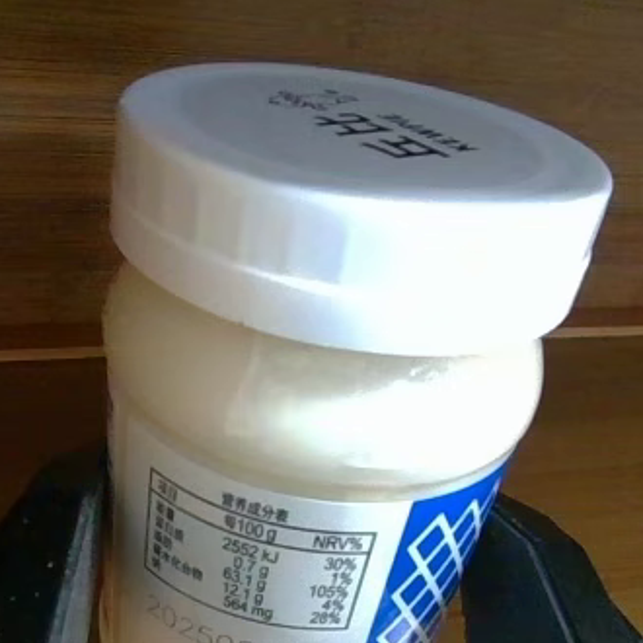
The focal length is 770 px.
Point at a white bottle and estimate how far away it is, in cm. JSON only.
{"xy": [357, 250], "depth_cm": 6.4}
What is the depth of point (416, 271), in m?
0.07
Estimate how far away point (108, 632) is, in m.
0.11
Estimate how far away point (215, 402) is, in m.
0.08
